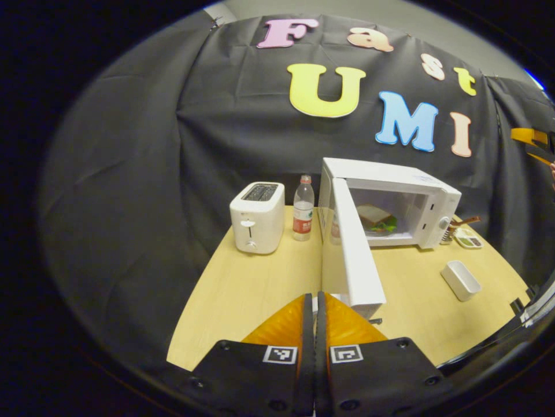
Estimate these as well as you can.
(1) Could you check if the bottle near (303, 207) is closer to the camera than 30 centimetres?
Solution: no
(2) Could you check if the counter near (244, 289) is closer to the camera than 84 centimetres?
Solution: yes
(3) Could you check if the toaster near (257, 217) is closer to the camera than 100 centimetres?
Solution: yes
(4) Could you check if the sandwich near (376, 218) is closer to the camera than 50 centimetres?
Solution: no
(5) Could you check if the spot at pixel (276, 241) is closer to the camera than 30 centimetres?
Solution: no
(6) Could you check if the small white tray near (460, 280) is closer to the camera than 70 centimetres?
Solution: yes
